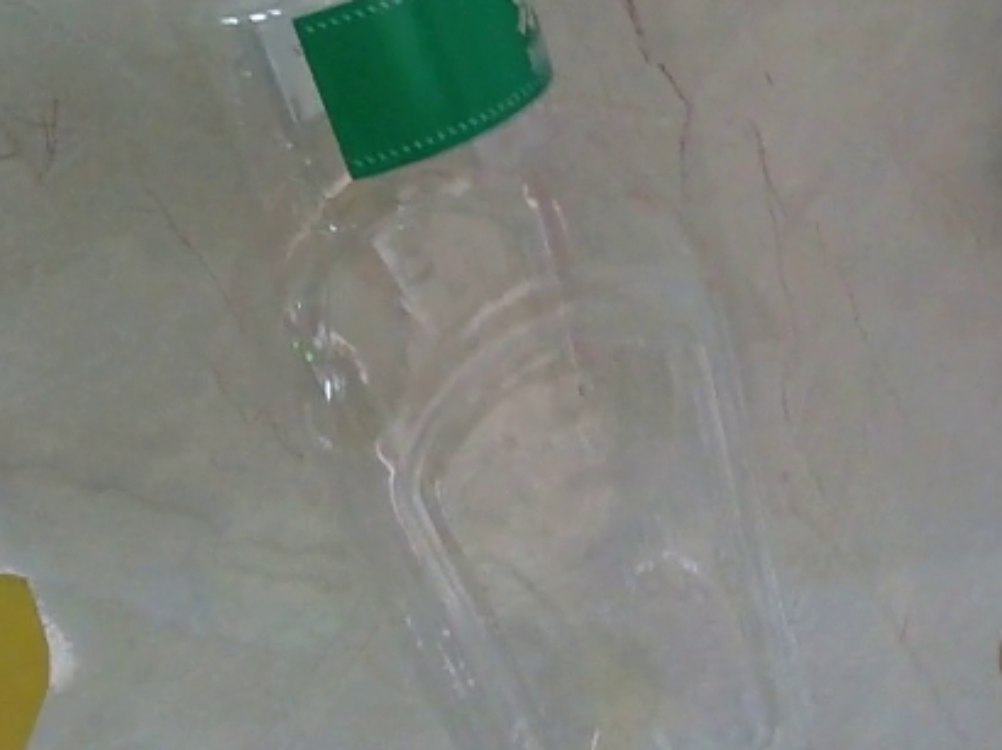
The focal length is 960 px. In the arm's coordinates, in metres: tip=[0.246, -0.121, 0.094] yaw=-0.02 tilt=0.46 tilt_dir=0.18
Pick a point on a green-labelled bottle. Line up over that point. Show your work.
Green-labelled bottle: at (477, 333)
Where the gripper would land: (312, 328)
Gap right in the image ≈ 0.028 m
Gap up in the image ≈ -0.006 m
Image right, in the arm's axes = (cos(yaw), sin(yaw)) = (cos(-0.02), sin(-0.02)) = (1.000, -0.020)
Image up, in the arm's axes = (-sin(yaw), cos(yaw)) = (0.020, 1.000)
Move = gap right * image right + gap up * image up = 0.028 * (1.000, -0.020) + (-0.006) * (0.020, 1.000) = (0.028, -0.007) m
Target = tip + move = (0.246, -0.121) + (0.028, -0.007) = (0.274, -0.128) m
Length of the move = sqrt(0.028^2 + (-0.007)^2) = 0.029 m
Lined up before the move (within 0.02 m)? 0.029 >= 0.02, so no
